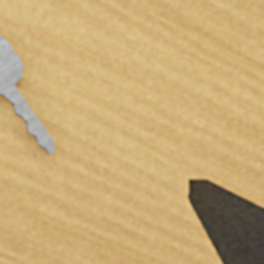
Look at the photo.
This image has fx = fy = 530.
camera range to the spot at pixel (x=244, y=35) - 0.258 metres
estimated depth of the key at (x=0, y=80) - 0.204 metres
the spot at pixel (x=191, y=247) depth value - 0.233 metres
